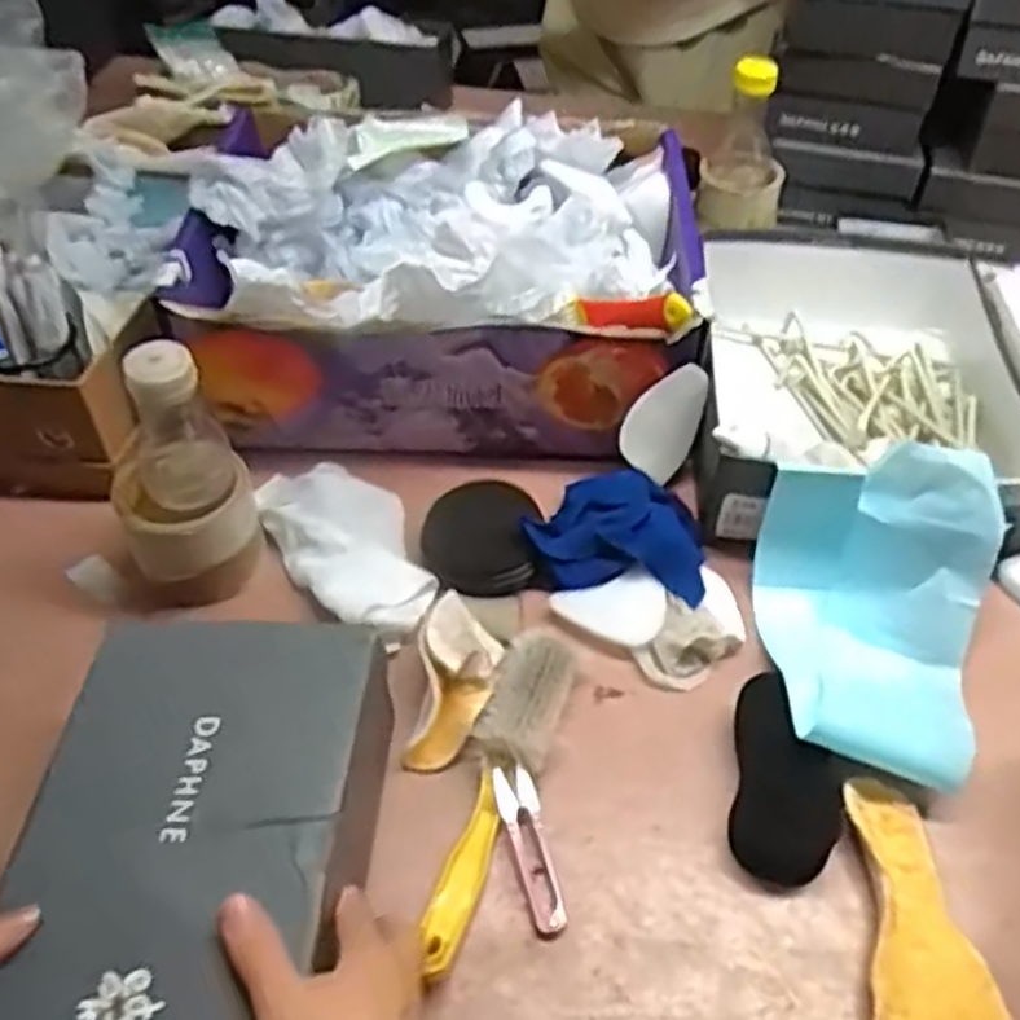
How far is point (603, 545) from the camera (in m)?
0.728
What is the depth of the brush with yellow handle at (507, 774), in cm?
61.1
